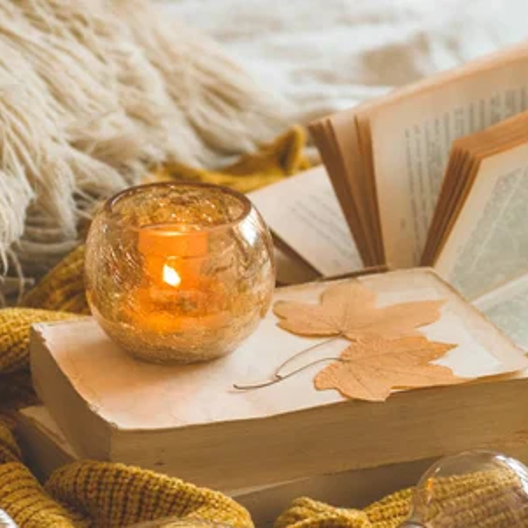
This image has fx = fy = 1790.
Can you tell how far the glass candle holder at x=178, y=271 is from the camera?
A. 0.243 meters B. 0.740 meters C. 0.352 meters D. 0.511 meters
B. 0.740 meters
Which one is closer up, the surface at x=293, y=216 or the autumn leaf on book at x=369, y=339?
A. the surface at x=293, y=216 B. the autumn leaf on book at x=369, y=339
B. the autumn leaf on book at x=369, y=339
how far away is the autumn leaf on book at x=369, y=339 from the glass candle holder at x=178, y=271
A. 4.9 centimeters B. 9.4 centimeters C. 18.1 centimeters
B. 9.4 centimeters
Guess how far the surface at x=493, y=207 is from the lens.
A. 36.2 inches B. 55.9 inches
A. 36.2 inches
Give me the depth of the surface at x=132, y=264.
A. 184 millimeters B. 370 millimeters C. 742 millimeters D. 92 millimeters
C. 742 millimeters
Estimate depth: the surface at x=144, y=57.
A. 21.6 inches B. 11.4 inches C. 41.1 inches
C. 41.1 inches
